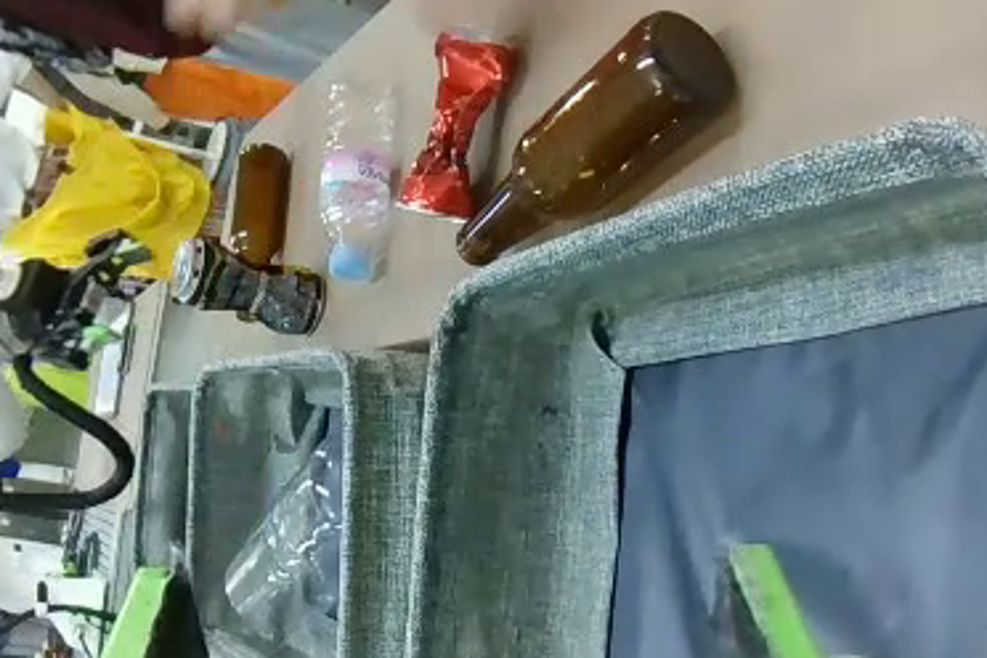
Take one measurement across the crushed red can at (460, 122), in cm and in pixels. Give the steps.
True size ~ 11.8 cm
Opposite edges: (438, 216), (482, 36)
Size in the image = sqrt((482 - 438)**2 + (216 - 36)**2) = 185 px
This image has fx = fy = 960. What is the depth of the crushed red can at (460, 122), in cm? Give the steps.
Distance = focal length * true size / size in the image = 960 * 11.8 / 185 = 61.2 cm
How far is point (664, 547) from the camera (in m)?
0.40
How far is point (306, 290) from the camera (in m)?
0.84
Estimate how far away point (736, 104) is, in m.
0.41
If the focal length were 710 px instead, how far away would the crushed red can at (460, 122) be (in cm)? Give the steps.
Distance = focal length * true size / size in the image = 710 * 11.8 / 185 = 45.3 cm
